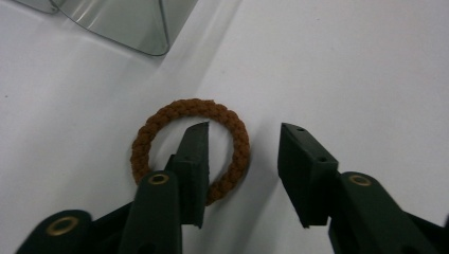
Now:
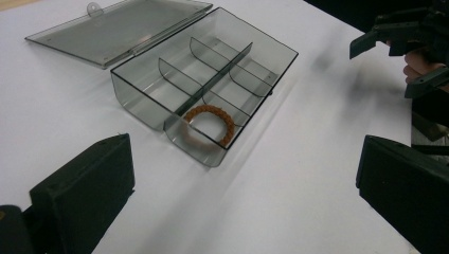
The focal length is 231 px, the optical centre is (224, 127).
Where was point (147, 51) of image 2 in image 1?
out of view
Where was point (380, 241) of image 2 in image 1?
out of view
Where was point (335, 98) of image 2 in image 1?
out of view
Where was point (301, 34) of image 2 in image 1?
out of view
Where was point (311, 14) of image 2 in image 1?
out of view
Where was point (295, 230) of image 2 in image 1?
[321, 128]
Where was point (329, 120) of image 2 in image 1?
out of view
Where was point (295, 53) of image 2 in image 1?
out of view
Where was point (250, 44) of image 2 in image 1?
out of view
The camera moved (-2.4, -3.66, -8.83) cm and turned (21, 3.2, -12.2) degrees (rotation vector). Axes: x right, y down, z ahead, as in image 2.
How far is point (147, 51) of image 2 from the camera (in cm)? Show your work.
In image 1: out of view, so can't triangulate
Estimated depth ≈ 22.7 cm
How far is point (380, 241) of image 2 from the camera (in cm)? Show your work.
In image 1: out of view, so can't triangulate
Estimated depth ≈ 22.3 cm
